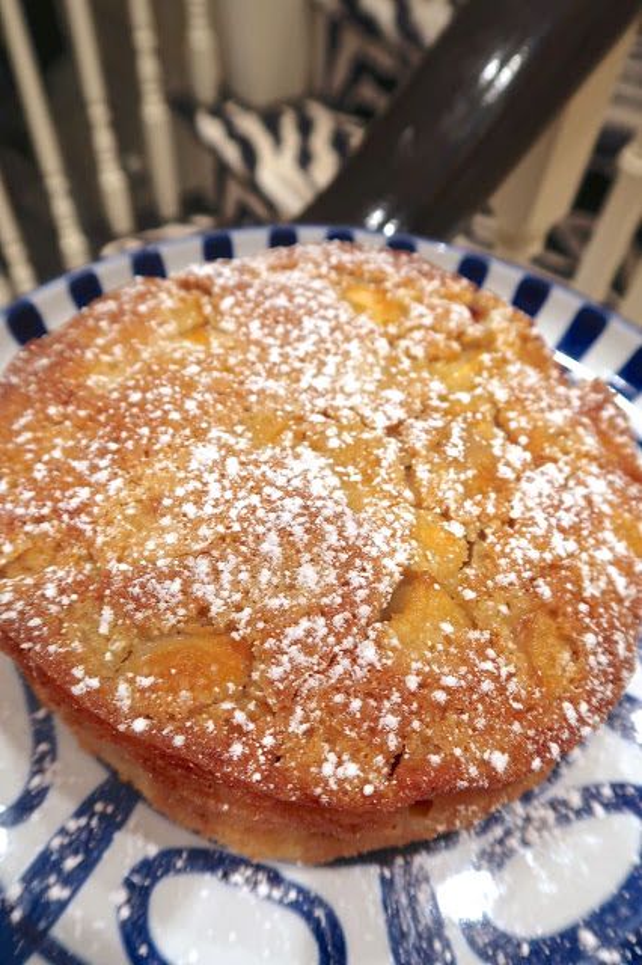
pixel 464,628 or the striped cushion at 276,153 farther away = the striped cushion at 276,153
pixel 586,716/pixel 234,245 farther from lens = pixel 234,245
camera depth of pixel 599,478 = 1.070 m
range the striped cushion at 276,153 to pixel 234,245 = 0.836 m
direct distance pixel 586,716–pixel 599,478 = 0.234 m
